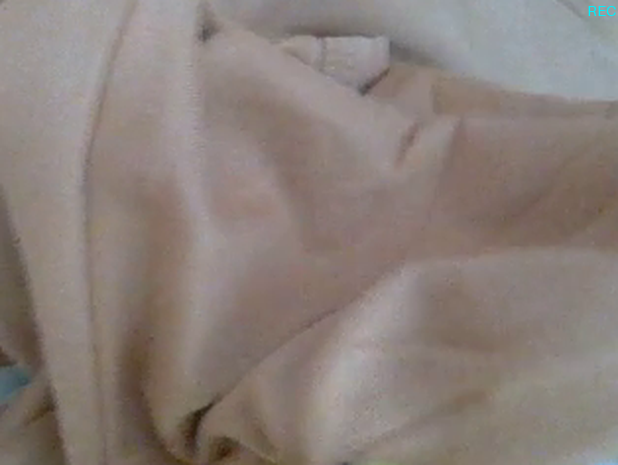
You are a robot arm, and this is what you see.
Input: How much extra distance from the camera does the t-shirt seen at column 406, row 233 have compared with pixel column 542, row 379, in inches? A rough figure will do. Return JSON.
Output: {"estimate_in": 1}
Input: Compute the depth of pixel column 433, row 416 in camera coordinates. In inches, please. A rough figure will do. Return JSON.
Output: {"estimate_in": 4}
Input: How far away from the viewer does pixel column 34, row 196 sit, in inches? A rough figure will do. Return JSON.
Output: {"estimate_in": 4}
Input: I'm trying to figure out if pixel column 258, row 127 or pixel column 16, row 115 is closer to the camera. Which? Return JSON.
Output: {"estimate": "pixel column 16, row 115"}
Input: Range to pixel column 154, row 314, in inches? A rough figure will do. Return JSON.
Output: {"estimate_in": 4}
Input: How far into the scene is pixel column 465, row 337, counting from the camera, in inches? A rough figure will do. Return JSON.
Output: {"estimate_in": 4}
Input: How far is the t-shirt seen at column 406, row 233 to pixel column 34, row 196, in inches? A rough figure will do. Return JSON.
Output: {"estimate_in": 2}
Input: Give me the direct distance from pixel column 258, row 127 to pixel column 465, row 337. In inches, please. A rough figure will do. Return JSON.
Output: {"estimate_in": 2}
